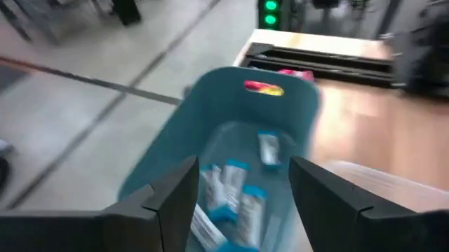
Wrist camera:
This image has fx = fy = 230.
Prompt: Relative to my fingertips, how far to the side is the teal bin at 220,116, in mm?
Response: 21 mm left

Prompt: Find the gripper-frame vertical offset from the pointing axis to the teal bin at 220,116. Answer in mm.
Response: 65 mm down

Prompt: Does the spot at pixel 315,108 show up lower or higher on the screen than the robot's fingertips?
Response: Higher

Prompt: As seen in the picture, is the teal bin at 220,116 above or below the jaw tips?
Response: Above

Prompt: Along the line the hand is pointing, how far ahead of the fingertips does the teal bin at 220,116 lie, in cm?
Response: Around 29.3 cm

